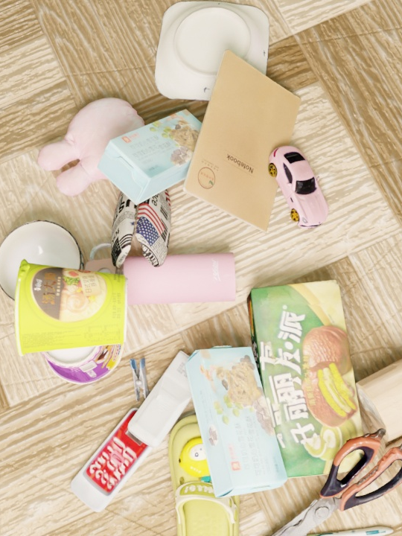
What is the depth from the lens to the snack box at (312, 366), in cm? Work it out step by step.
Edges: (291, 283), (323, 473)
Real size across the line of sight ≈ 24.4 cm
Size in pixels = √((323 - 291)² + (473 - 283)²) = 193 px
Focal length ≈ 680 px
Depth = focal length · real size / size in pixels = 680 · 24.4 / 193 = 86.0 cm
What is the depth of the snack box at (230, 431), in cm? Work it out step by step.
Edges: (218, 347), (252, 493)
Real size across the line of sight ≈ 18.1 cm
Size in pixels = √((252 - 218)² + (493 - 347)²) = 150 px
Depth = focal length · real size / size in pixels = 680 · 18.1 / 150 = 82.1 cm
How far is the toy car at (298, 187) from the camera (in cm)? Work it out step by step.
Edges: (279, 147), (317, 226)
Real size across the line of sight ≈ 11.9 cm
Size in pixels = √((317 - 279)² + (226 - 147)²) = 88 px
Depth = focal length · real size / size in pixels = 680 · 11.9 / 88 = 92.0 cm
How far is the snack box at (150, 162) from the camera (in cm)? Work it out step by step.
Edges: (105, 176), (201, 123)
Real size across the line of sight ≈ 14.6 cm
Size in pixels = √((201 - 105)² + (176 - 123)²) = 110 px
Depth = focal length · real size / size in pixels = 680 · 14.6 / 110 = 90.3 cm
